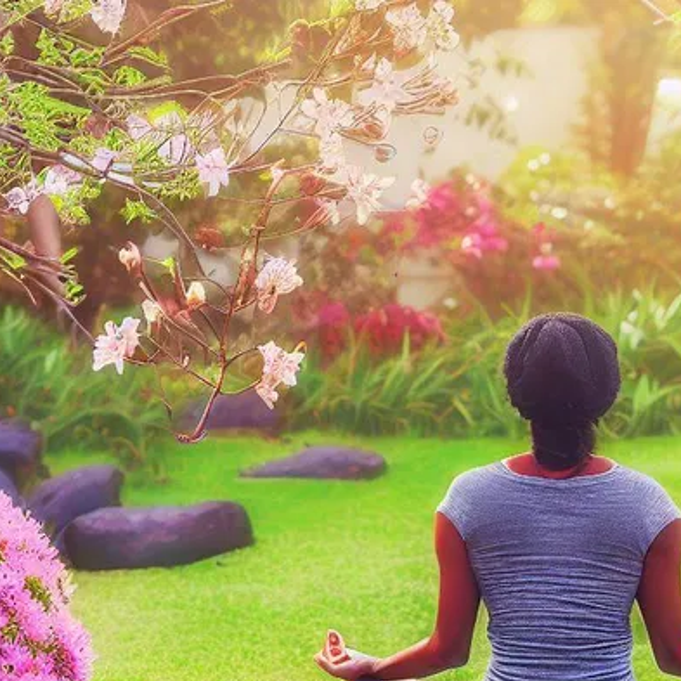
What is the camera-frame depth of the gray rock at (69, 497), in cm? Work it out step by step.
Edges: (33, 516), (120, 469)
Physical size parallel to the image plane: about 36.6 cm
Size in the image = sqrt((120 - 33)^2 + (516 - 469)^2) = 99 px
Focal length: about 1460 px
Depth = focal length * physical size / size in the image = 1460 * 36.6 / 99 = 539.8 cm
